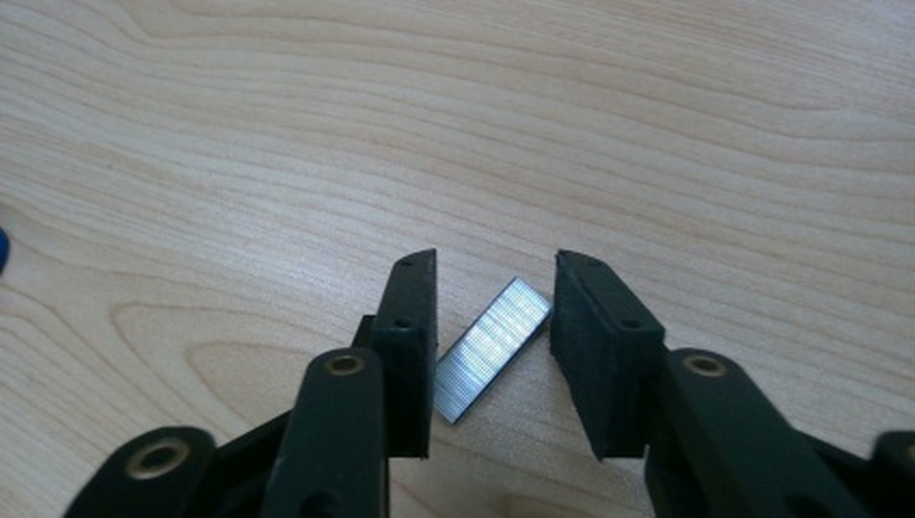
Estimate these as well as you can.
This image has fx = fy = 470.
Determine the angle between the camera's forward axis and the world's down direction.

23°

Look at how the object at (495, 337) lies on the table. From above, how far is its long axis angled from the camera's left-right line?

46°

